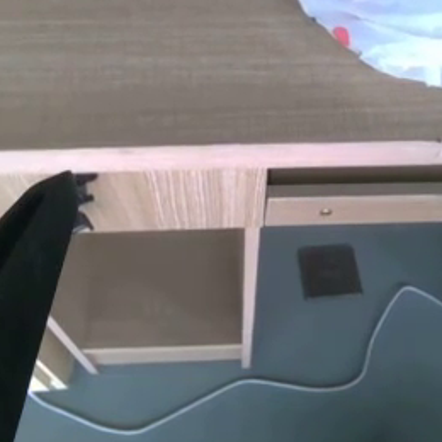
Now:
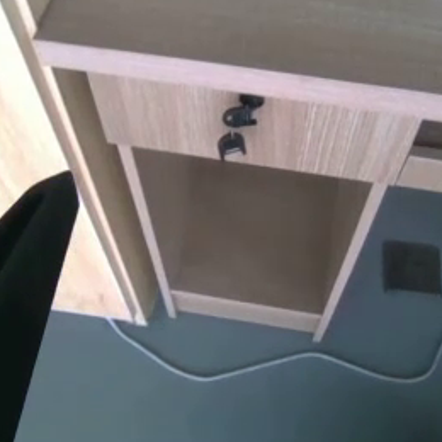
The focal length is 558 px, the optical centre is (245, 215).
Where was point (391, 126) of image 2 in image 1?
[238, 176]
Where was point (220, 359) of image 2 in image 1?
[150, 407]
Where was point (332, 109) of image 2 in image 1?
[171, 170]
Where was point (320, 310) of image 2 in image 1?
[239, 339]
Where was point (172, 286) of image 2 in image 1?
[83, 346]
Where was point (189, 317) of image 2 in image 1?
[111, 369]
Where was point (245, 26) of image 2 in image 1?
[56, 100]
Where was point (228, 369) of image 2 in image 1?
[160, 416]
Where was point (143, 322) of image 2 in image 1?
[63, 386]
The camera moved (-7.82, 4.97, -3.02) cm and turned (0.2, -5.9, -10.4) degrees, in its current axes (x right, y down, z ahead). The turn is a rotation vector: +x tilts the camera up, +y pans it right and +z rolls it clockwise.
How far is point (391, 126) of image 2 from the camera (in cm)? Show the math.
Same point in image 1: (238, 176)
Lens distortion: small
Without the rotation = (238, 176) rotated by (-0.2, 5.9, 10.4) degrees = (302, 182)
Shift in x = 302 - 391 = -89 px
Pixels from centre = 302 - 245 = 57 px
Depth = (focal length × move right - pixels from centre × move ahead) / shift = (558 × (-7.82) - 57 × (-3.02)) / (-89) = (-4363.56 - (-172.14)) / (-89) = -4191.42 / (-89) = 47.1 cm
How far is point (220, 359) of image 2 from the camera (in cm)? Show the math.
Same point in image 1: (150, 407)
Lens distortion: small
Without the rotation = (150, 407) rotated by (-0.2, 5.9, 10.4) degrees = (175, 391)
Shift in x = 175 - 220 = -45 px
Pixels from centre = 175 - 245 = -70 px
Depth = (focal length × move right - pixels from centre × move ahead) / shift = (558 × (-7.82) - (-70) × (-3.02)) / (-45) = (-4363.56 - 211.4) / (-45) = -4574.96 / (-45) = 101.7 cm
